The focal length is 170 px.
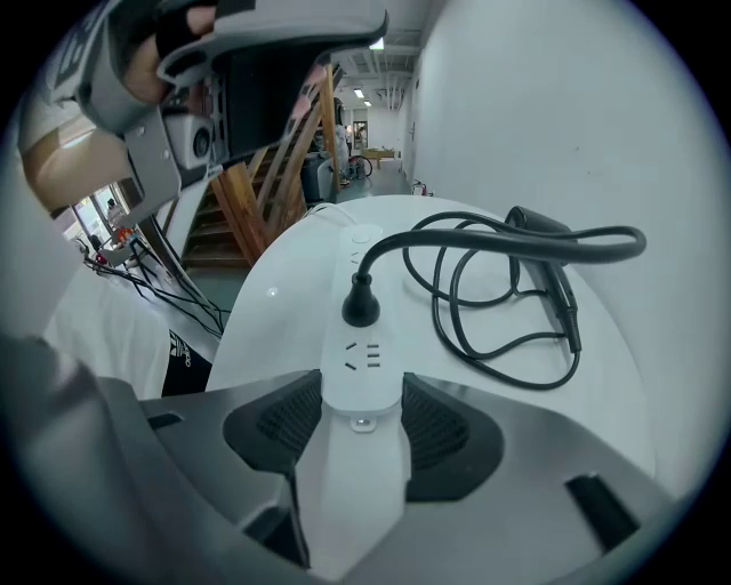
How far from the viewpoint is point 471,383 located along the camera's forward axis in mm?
119

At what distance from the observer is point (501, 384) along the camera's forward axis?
0.115 metres

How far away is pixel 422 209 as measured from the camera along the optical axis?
0.332m

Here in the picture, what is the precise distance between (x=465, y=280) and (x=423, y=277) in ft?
0.180

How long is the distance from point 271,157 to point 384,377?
1.941 metres

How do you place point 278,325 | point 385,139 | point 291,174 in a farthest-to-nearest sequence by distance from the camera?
point 385,139 > point 291,174 > point 278,325

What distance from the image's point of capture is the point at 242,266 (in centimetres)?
139.2

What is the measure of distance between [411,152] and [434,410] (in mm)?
3308

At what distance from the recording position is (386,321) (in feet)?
0.360

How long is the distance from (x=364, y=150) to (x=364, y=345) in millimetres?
4558

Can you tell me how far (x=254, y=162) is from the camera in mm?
1087

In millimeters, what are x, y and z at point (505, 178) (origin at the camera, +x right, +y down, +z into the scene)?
(487, -393, 444)

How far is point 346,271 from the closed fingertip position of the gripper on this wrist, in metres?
0.075

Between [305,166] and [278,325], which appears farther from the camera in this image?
[305,166]

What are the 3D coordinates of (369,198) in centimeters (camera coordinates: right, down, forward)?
(0.7, -21.4, 37.1)

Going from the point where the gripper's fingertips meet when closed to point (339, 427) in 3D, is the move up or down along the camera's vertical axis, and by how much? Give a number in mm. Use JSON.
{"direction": "down", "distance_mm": 44}

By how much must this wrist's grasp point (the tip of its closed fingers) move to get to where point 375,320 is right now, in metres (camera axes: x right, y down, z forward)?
(0.013, -0.034, 0.003)

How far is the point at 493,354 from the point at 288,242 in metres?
0.301

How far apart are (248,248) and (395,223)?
1357 millimetres

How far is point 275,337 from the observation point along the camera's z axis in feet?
0.505

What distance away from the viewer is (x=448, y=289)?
189 millimetres

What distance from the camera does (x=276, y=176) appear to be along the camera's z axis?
53.10 inches

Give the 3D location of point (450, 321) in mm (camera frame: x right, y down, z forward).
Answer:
(83, 30, 160)

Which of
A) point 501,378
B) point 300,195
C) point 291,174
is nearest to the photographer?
point 501,378

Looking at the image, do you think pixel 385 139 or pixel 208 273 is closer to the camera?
pixel 208 273

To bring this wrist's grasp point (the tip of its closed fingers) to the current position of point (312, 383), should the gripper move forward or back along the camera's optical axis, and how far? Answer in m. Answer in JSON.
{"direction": "back", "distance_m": 0.026}

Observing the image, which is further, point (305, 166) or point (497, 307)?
point (305, 166)
